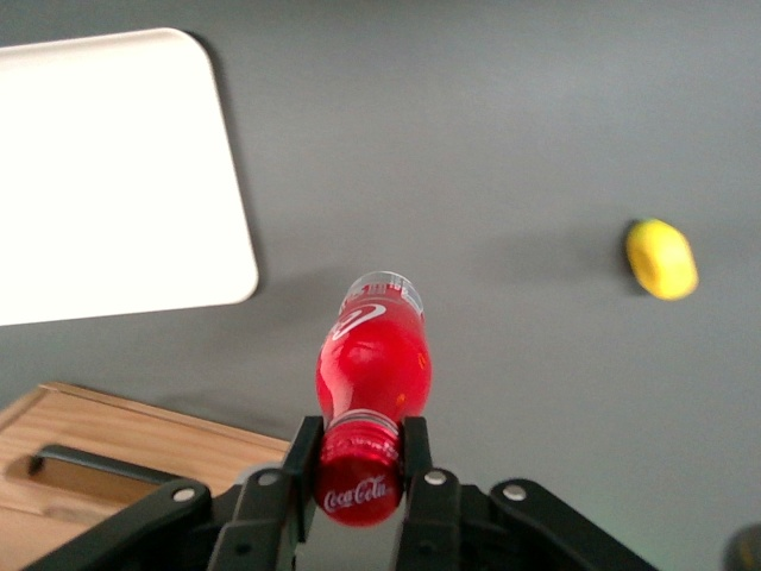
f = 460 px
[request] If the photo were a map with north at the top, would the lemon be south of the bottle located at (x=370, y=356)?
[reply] no
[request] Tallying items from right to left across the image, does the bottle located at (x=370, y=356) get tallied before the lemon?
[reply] no
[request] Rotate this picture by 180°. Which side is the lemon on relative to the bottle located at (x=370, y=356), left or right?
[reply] left
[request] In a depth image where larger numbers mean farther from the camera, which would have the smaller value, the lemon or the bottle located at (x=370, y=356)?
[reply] the bottle
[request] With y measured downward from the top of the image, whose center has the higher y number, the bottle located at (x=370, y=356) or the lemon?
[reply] the bottle
